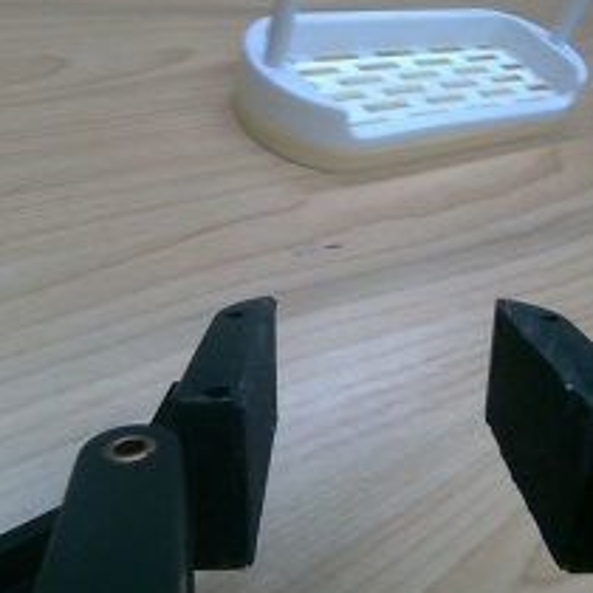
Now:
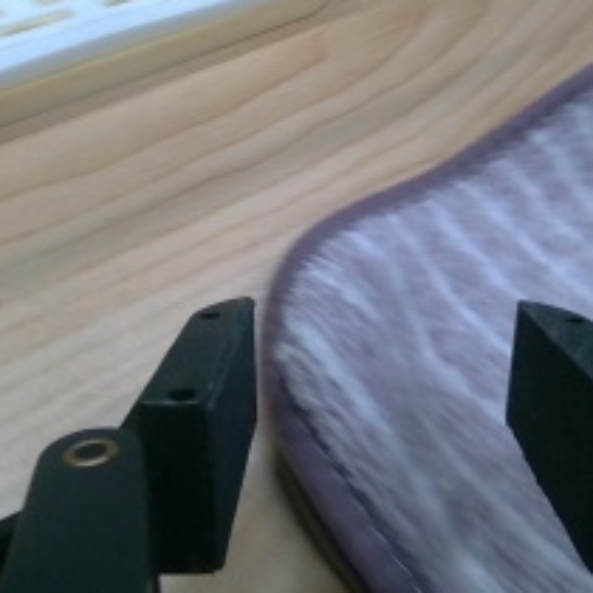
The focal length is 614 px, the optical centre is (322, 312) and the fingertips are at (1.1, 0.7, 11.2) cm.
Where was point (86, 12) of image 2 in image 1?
[417, 105]
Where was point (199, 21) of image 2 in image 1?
[491, 125]
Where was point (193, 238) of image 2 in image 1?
[500, 276]
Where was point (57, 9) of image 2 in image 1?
[397, 99]
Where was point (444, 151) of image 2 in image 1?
out of view
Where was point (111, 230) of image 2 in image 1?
[445, 258]
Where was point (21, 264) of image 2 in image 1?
[393, 268]
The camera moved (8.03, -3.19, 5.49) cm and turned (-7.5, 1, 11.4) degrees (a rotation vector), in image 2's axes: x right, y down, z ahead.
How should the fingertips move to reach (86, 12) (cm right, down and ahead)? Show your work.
Match in image 1: (417, 105)
Lens distortion: small
Corrected for the turn = (417, 105) rotated by (7.5, -1, -11.4) degrees = (358, -3)
Disparity in x = 358 - 86 = 272 px
Pixels from centre = 358 - 322 = 36 px
Depth = (focal length * move right - pixels from centre * move ahead) / disparity = (614 * 8.03 - 36 * 5.49) / 272 = (4930.42 - 197.64) / 272 = 4732.78 / 272 = 17.4 cm
Right of the camera = (x - centre x) * depth / focal length = (86 - 322) * 17.4 / 614 = -6.7 cm
Down from the camera = (y - centre y) * depth / focal length = (12 - 312) * 17.4 / 614 = -8.5 cm
Offset = (right, down, depth) - fingertips = (-6.7, -8.5, 17.4) - (1.1, 0.7, 11.2) = (-7.8, -9.2, 6.2) cm
Between the fingers? no
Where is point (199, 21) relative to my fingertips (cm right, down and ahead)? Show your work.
Match in image 1: (491, 125)
Lens distortion: small
Corrected for the turn = (491, 125) rotated by (7.5, -1, -11.4) degrees = (438, 4)
Disparity in x = 438 - 199 = 239 px
Pixels from centre = 438 - 322 = 116 px
Depth = (focal length * move right - pixels from centre * move ahead) / disparity = (614 * 8.03 - 116 * 5.49) / 239 = (4930.42 - 636.84) / 239 = 4293.58 / 239 = 18.0 cm
Right of the camera = (x - centre x) * depth / focal length = (199 - 322) * 18.0 / 614 = -3.6 cm
Down from the camera = (y - centre y) * depth / focal length = (21 - 312) * 18.0 / 614 = -8.5 cm
Offset = (right, down, depth) - fingertips = (-3.6, -8.5, 18.0) - (1.1, 0.7, 11.2) = (-4.7, -9.2, 6.8) cm
Between the fingers? no
